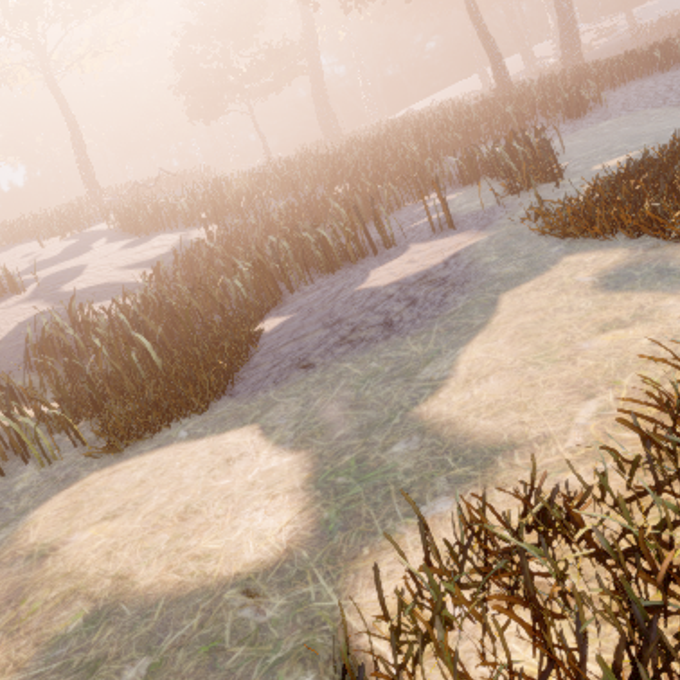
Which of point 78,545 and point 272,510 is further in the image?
point 78,545

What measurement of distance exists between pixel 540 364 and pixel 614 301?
4.34ft

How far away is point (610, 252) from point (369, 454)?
4.38m

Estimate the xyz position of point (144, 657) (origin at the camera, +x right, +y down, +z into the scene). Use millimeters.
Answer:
(-1213, 1923, 3637)

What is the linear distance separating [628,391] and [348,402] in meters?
2.54

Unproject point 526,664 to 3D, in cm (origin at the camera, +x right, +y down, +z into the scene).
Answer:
(79, 140, 279)

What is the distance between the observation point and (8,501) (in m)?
7.01

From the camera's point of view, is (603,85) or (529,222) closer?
(529,222)

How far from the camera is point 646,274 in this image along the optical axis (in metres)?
6.36

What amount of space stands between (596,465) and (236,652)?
2304 millimetres

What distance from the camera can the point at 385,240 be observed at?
13.9 m

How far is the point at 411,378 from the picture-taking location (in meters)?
5.99

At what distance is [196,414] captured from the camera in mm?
7369

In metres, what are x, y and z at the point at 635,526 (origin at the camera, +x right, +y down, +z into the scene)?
(1.43, 0.89, 3.13)

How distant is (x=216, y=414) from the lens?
7.10 m

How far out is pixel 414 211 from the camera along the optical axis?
16.5 metres

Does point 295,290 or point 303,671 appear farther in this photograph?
point 295,290

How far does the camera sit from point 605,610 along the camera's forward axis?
8.77 ft

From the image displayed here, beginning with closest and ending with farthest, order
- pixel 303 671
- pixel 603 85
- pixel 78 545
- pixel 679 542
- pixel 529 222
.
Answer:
pixel 679 542, pixel 303 671, pixel 78 545, pixel 529 222, pixel 603 85

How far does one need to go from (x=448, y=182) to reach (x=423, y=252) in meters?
9.18

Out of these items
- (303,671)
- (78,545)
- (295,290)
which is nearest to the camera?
(303,671)

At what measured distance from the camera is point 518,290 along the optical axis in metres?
7.23

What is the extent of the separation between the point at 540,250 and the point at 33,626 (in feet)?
24.1
